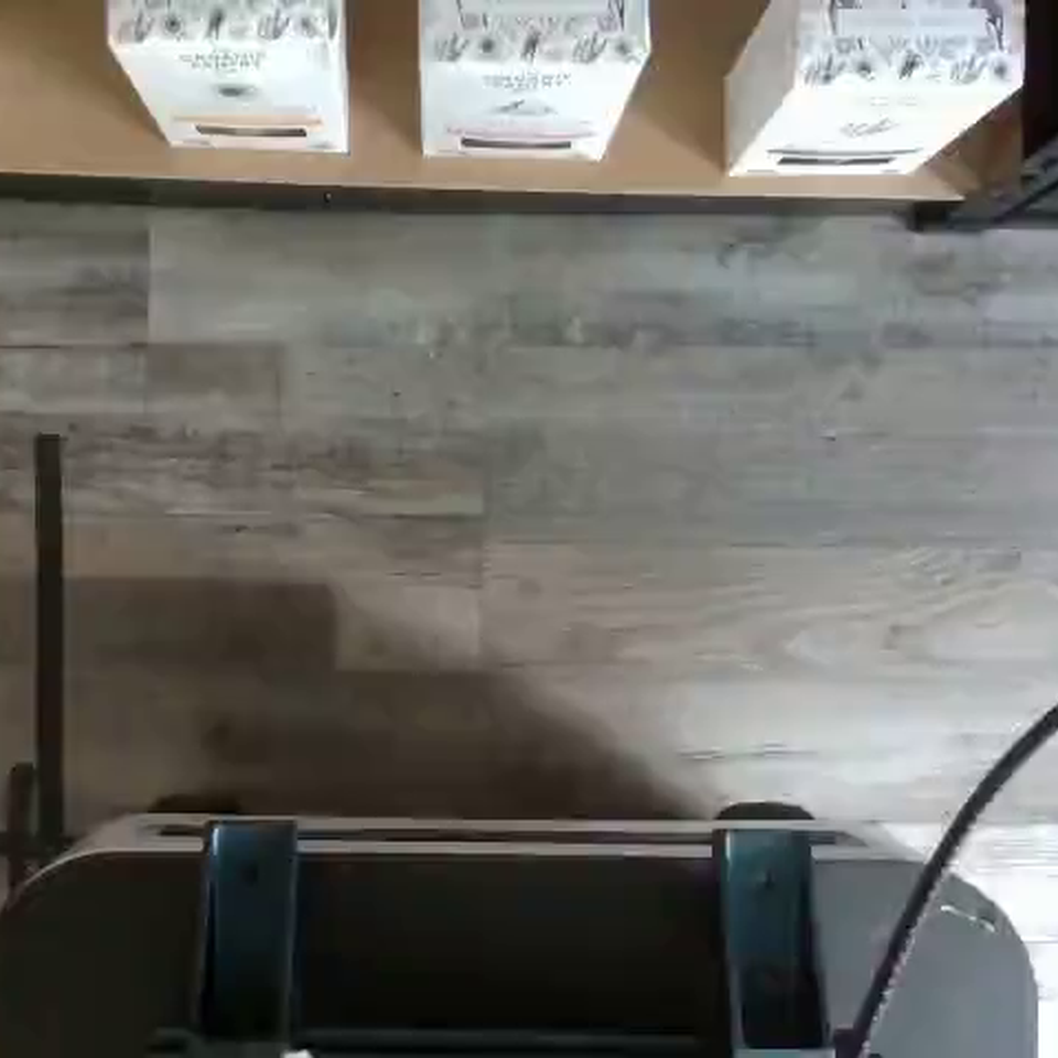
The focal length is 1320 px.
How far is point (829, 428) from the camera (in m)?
0.954
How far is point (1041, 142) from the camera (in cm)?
82.7
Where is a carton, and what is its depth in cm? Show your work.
Pixel: (525, 78)
Edges: (422, 80), (635, 80)
Size in the image = 635 - 422 = 213 px
Actual size ≈ 11.7 cm
Depth = focal length · actual size / size in the image = 1320 · 11.7 / 213 = 72.5 cm
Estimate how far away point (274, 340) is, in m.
0.966
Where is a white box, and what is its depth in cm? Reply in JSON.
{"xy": [845, 87], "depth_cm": 70.7}
